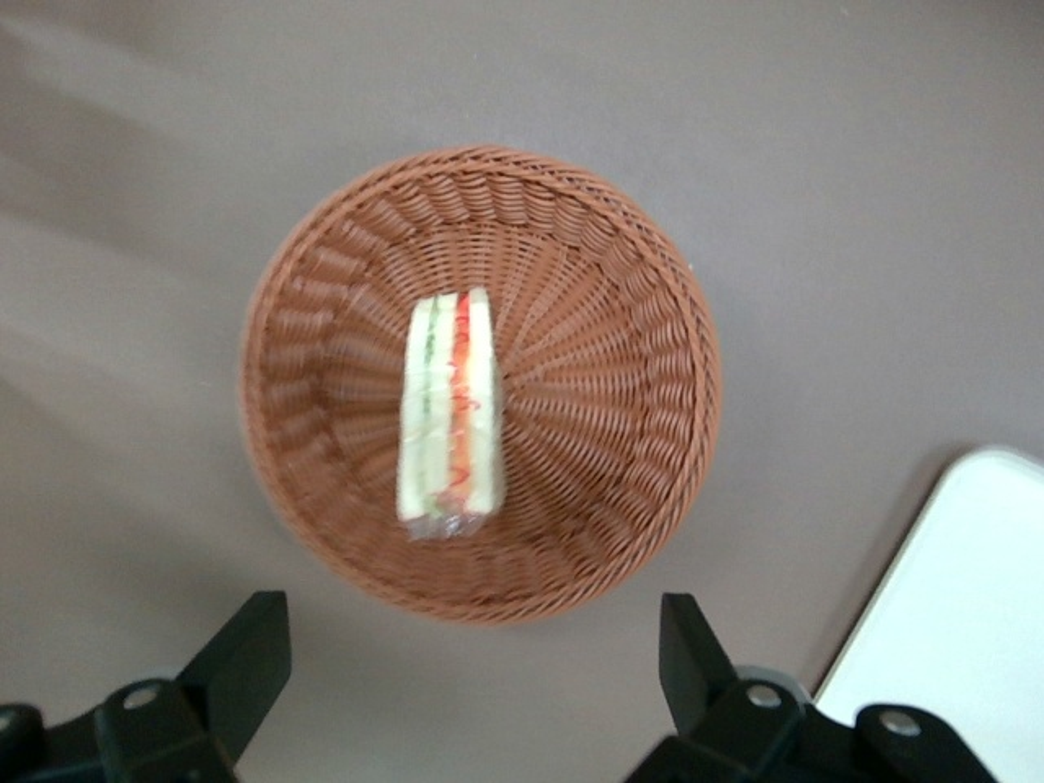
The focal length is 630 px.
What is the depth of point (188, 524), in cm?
45.9
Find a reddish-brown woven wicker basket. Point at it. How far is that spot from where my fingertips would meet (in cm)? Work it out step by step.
Where the fingertips would meet: pixel (479, 602), depth ~ 16.3 cm
Reddish-brown woven wicker basket: pixel (607, 346), depth ~ 41.6 cm
Ahead = object depth - fingertip depth = 41.6 - 16.3 = 25.3 cm
Right of the fingertips ~ 6.5 cm
Down from the fingertips ~ -8.7 cm
Distance = sqrt(ahead**2 + right**2 + down**2) = sqrt(25.3**2 + 6.5**2 + (-8.7)**2) = 27.5 cm
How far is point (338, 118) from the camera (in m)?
0.411
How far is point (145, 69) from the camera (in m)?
0.409
